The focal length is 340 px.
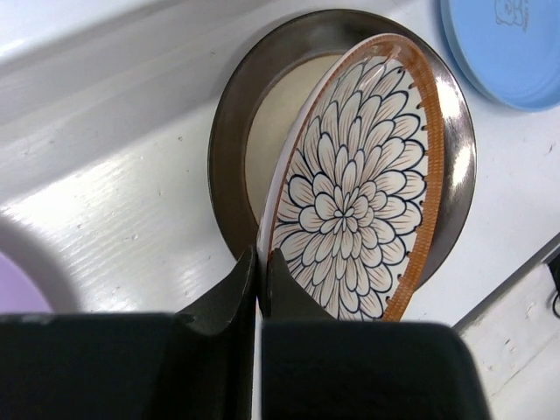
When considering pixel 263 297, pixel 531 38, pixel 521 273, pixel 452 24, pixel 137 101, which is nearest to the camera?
pixel 263 297

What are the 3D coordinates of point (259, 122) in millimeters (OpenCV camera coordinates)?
(-13, -61, 235)

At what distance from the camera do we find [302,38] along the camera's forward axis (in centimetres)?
23.5

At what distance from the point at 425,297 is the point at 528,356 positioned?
16.2cm

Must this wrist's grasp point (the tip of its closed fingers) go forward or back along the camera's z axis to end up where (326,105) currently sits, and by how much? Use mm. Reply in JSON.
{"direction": "forward", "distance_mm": 24}

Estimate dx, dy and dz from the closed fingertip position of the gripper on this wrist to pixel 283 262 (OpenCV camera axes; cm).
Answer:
(0.7, 0.1, -2.5)

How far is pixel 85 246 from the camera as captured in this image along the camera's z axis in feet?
0.73

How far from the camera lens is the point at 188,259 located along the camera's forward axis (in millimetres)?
245

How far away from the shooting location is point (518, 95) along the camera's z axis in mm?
328

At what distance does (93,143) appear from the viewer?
0.22 m

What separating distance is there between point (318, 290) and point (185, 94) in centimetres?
15.8

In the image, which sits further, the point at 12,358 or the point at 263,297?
the point at 263,297

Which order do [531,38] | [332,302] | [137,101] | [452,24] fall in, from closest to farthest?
[332,302], [137,101], [452,24], [531,38]

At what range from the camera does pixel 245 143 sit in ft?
0.75

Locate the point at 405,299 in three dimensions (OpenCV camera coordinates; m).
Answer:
(0.084, 0.058, 0.227)

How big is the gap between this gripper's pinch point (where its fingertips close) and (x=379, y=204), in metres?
0.10

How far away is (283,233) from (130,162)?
124 mm

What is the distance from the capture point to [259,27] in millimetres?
246

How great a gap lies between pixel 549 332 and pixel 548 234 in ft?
0.36

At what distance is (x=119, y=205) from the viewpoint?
0.23 meters

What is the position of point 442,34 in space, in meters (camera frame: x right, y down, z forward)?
(0.144, -0.157, 0.299)

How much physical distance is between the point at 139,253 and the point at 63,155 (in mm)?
78

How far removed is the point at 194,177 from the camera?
9.51 inches

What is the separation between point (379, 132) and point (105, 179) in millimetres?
178

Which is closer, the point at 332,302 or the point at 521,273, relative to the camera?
the point at 332,302

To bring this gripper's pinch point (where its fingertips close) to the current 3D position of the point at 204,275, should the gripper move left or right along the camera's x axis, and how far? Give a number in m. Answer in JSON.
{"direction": "left", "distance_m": 0.048}

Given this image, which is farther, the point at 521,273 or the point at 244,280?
the point at 521,273
